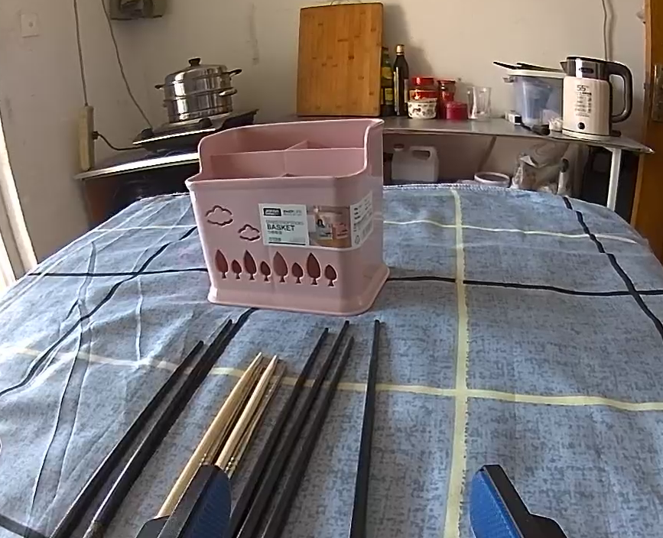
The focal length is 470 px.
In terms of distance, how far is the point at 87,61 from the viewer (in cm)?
145.2

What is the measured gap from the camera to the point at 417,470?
0.21 meters

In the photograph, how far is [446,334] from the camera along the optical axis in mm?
319

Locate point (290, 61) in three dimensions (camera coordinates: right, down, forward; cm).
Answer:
(-15.6, -80.2, 167.9)

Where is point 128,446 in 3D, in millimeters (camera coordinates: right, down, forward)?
(-120, 99, 243)

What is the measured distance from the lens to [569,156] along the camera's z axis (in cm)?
148.1

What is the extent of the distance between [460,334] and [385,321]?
5.6 centimetres

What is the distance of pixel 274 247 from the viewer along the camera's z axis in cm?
36.6

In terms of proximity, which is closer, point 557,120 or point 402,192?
point 402,192

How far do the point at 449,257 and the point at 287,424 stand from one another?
25.5cm

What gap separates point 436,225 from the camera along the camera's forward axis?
0.53 m

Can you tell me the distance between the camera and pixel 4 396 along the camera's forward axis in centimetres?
29.4

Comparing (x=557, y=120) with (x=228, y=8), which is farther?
(x=228, y=8)

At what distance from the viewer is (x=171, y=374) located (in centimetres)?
30.7

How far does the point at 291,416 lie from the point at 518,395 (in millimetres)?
134

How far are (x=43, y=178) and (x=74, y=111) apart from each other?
0.27 m

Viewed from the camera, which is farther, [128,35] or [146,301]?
[128,35]
